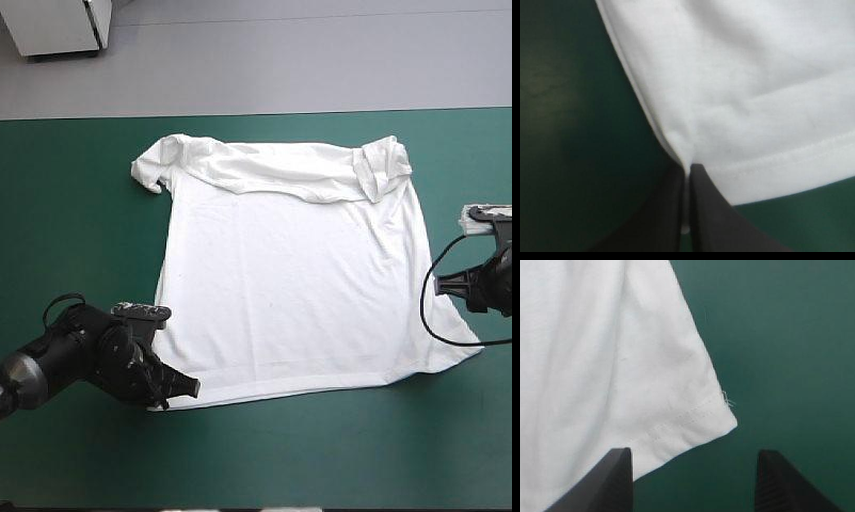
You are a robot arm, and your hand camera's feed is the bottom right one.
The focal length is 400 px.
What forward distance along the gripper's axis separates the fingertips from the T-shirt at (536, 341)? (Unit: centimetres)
around 11 centimetres
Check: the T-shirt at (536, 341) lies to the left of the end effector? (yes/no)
yes
